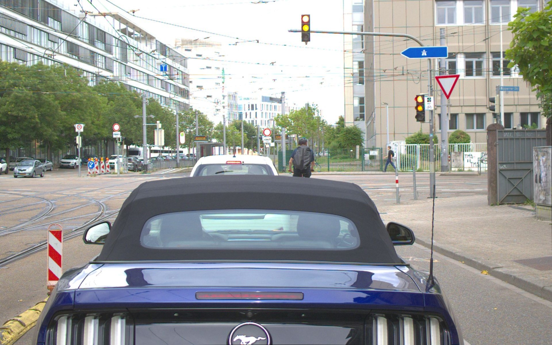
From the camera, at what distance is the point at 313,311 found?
140 inches

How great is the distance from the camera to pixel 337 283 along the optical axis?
4112mm

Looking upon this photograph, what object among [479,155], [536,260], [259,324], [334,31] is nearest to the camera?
[259,324]

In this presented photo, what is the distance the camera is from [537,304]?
10192 millimetres

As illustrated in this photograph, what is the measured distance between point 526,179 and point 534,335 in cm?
1557

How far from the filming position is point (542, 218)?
19.5 m

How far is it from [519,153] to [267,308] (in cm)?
2071

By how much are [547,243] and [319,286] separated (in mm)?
11657

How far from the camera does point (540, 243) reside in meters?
15.0

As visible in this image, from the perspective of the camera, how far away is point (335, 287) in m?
4.02

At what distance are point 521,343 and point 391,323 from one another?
4.75 m

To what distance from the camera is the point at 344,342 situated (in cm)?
359

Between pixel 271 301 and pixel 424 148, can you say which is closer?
pixel 271 301

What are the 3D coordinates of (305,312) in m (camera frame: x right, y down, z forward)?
(0.11, 0.51, 3.52)

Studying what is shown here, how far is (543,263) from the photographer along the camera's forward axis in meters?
12.8

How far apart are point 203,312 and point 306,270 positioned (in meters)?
0.67

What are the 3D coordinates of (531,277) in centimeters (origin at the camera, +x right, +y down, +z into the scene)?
(302, 127, 1156)

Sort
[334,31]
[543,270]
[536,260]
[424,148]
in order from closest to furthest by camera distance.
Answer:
[543,270], [536,260], [334,31], [424,148]

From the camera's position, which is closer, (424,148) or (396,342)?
(396,342)

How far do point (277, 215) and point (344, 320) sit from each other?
3.47 ft

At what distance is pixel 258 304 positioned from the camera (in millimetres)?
3591

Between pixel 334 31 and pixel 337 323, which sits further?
pixel 334 31

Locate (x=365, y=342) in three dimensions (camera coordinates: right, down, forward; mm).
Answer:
(339, 641, 3665)
